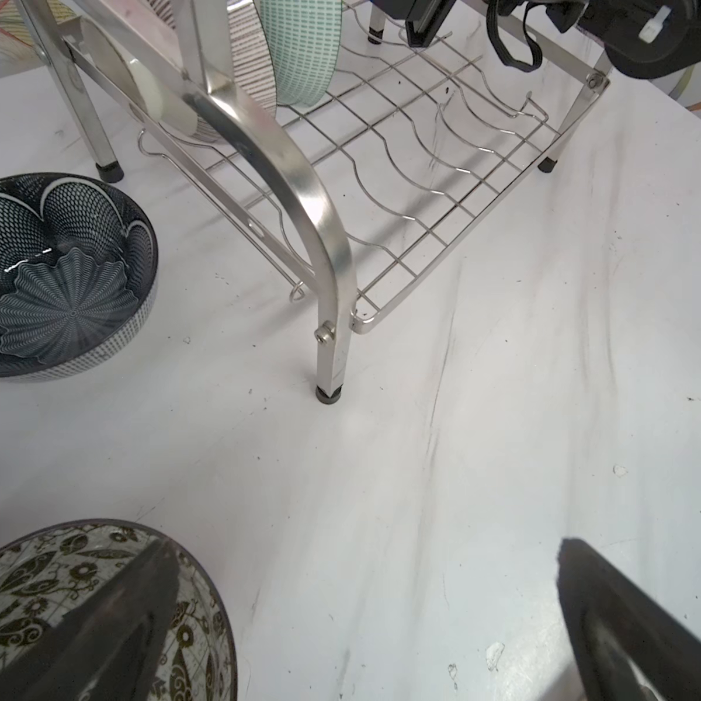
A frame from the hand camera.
Prompt: What's the along-axis gap between the gripper tips and the dish rack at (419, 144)?
Response: 13.7in.

Prompt: Gripper frame: the black-and-white floral bowl at (21, 273)'s up/down offset from the tool axis?
Response: Up 0.7in.

Prompt: Given the gripper's current pointing direction, how far ahead of the fingertips is the black-and-white floral bowl at (21, 273)?
Response: 6.4in.

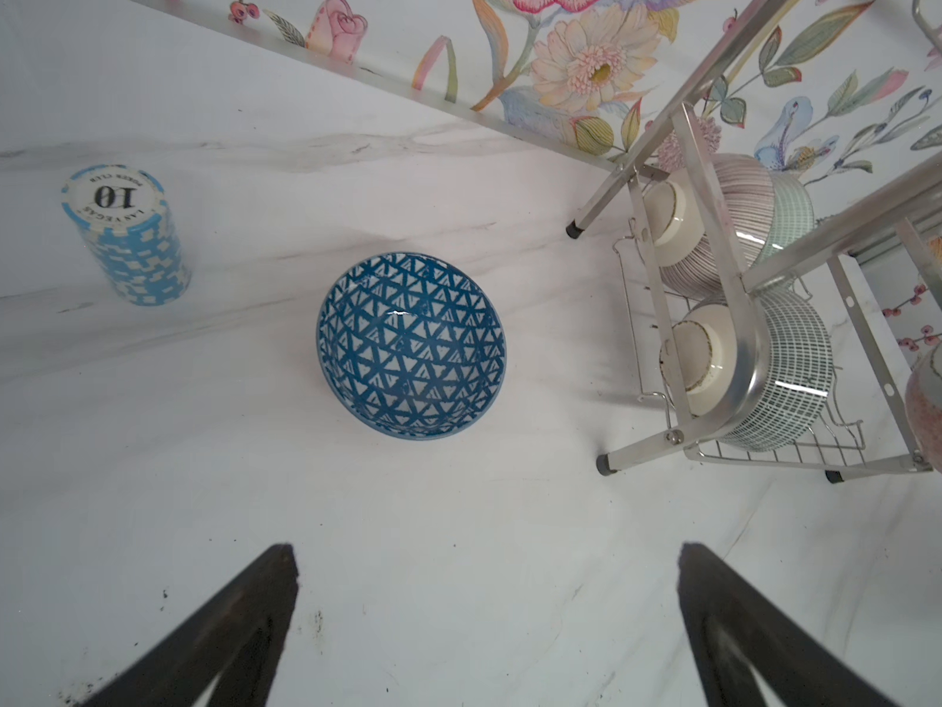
Prompt: What's the along-axis gap between the gripper tips and the glossy blue lattice bowl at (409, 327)?
Response: 8.1in.

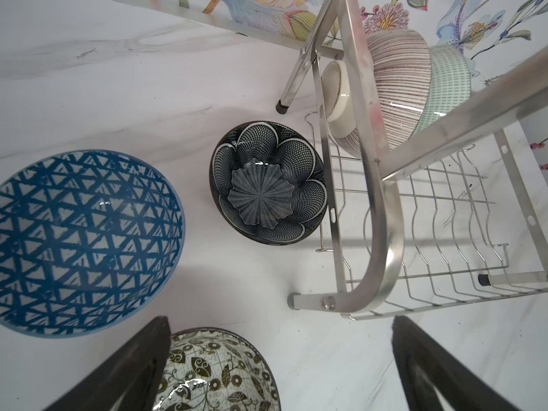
Prompt: What's the along-axis gap between the gripper tips and the blue lattice bowl at (76, 237)?
Response: 3.8in.

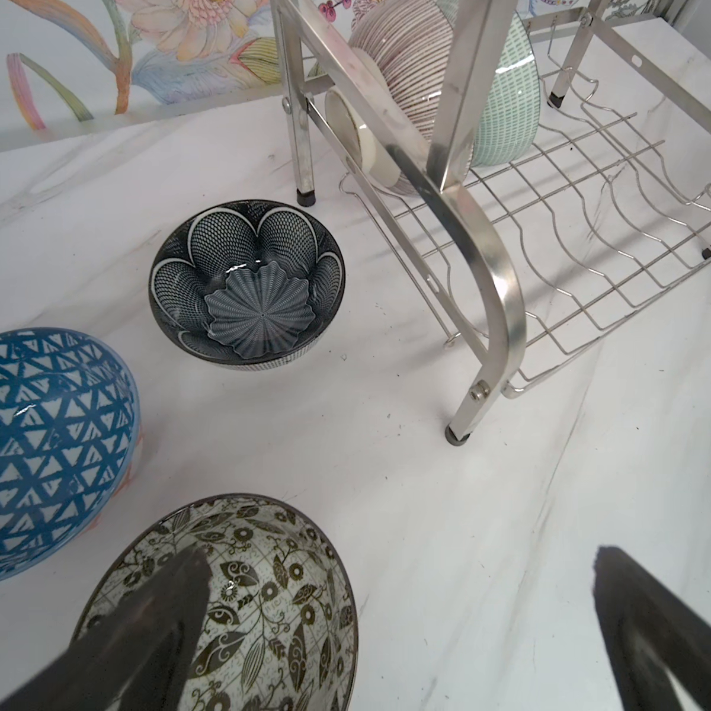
Prompt: What's the along-axis gap between the gripper tips and the dish rack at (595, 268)?
Response: 11.2in.

